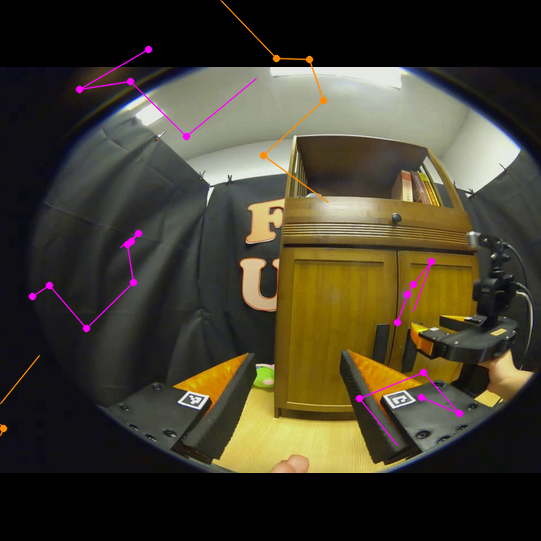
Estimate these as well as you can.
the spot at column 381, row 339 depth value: 30cm
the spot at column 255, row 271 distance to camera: 100cm
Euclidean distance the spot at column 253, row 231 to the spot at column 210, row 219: 37cm
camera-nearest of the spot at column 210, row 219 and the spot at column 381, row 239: The spot at column 381, row 239
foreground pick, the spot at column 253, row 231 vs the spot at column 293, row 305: The spot at column 293, row 305
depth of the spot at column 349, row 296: 38cm
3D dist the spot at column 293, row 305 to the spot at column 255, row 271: 61cm
